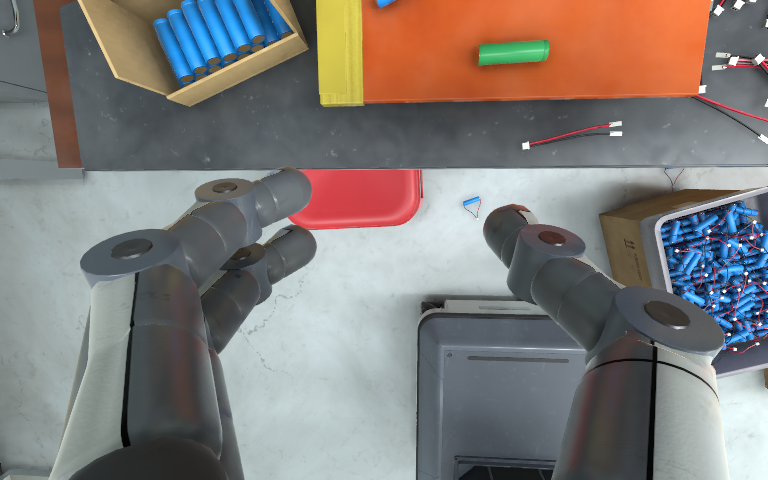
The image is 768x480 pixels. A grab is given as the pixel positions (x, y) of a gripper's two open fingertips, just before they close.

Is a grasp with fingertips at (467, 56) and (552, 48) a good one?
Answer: Yes

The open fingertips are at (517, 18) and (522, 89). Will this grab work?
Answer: Yes

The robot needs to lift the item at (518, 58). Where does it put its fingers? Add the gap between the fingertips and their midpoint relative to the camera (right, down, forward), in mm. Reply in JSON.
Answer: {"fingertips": [[508, 80], [510, 30]], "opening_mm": 35, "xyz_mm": [95, -139, 264]}

